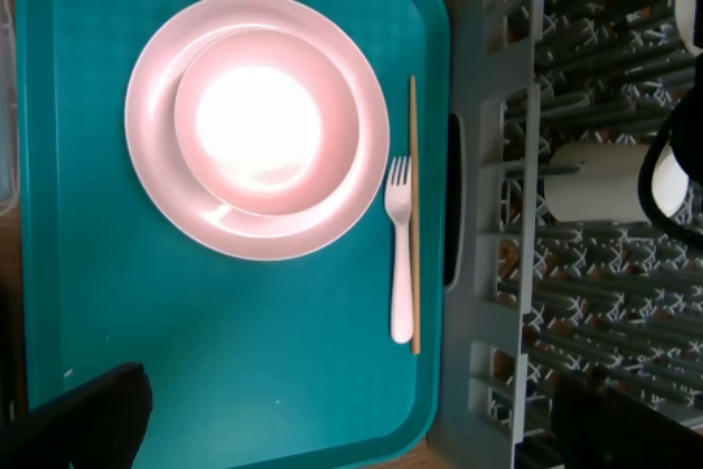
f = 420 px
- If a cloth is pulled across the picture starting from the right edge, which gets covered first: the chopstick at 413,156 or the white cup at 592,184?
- the white cup
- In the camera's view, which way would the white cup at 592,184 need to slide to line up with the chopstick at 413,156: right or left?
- left
